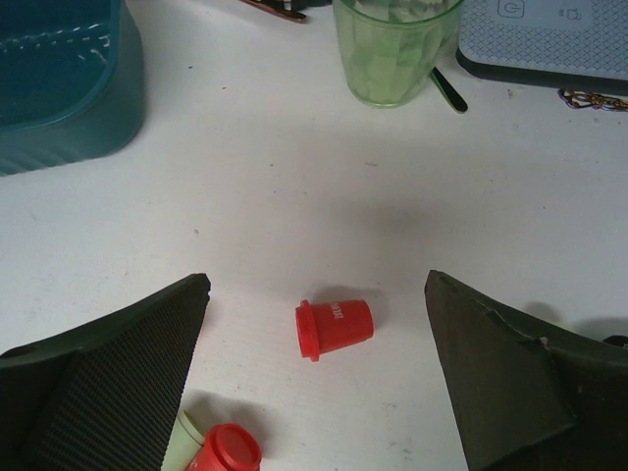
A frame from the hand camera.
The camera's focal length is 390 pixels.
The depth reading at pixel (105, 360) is eight centimetres.
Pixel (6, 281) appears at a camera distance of twenty-seven centimetres.
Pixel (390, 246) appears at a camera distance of twenty-six centimetres.
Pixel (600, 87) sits twenty-five centimetres from the camera.
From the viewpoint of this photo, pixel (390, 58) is twenty-four centimetres away.
